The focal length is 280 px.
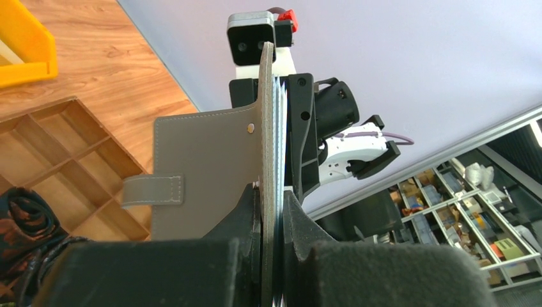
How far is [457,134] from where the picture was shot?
2.651 feet

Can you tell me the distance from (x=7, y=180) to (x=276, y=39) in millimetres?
364

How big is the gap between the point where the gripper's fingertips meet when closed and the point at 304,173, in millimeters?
99

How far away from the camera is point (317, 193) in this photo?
0.976 metres

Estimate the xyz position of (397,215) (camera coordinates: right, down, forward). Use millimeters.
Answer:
(1133, 552, 2551)

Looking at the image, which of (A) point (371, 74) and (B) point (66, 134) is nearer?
(B) point (66, 134)

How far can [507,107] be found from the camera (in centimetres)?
75.6

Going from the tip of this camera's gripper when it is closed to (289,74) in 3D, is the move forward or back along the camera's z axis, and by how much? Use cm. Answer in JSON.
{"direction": "forward", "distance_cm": 11.2}

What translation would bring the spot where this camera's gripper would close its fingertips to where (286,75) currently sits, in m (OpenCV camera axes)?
(0.010, -0.095, 0.112)

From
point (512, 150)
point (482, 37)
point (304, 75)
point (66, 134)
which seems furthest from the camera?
point (512, 150)

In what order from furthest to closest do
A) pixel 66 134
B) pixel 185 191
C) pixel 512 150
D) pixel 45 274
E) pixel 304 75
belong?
pixel 512 150, pixel 66 134, pixel 45 274, pixel 304 75, pixel 185 191

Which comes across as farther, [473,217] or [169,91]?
[473,217]

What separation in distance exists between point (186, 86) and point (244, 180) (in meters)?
0.847

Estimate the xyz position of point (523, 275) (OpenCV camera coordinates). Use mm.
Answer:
(3473, 1665, 3827)

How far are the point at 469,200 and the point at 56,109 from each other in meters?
5.803

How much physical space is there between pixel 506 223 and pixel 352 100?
523.5 centimetres

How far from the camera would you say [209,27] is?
832 mm

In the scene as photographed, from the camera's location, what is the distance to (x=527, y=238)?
3900 mm

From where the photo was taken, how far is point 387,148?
1.693 ft

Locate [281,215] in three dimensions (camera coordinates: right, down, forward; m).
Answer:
(0.002, 0.022, 0.101)

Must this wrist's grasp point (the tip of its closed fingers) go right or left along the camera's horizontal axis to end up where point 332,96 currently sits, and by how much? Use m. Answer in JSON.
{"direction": "right", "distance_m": 0.067}

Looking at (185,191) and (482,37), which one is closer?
(185,191)

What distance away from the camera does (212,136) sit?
0.563 feet

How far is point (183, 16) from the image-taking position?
2.734 ft

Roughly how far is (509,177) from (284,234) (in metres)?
5.935

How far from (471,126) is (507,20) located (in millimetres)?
278

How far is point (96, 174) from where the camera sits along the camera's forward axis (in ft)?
1.548
